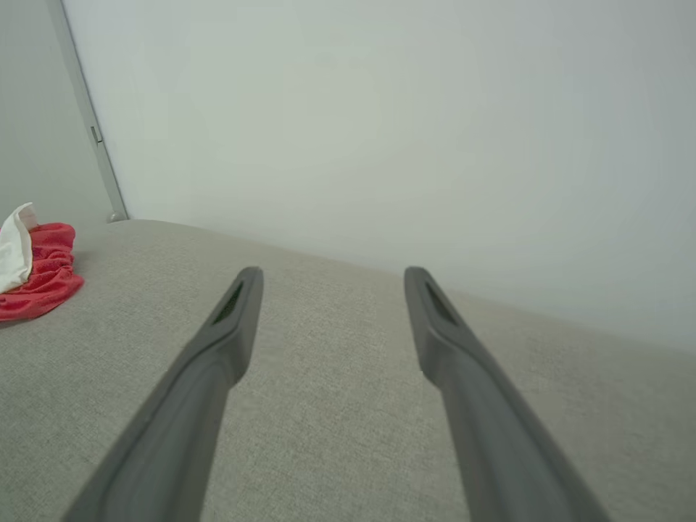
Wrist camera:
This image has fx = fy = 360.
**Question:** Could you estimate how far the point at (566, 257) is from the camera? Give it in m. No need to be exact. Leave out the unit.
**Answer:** 0.52

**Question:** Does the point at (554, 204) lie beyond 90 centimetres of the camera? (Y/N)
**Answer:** N

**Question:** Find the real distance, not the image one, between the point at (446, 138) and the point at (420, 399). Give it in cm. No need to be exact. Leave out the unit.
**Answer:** 38

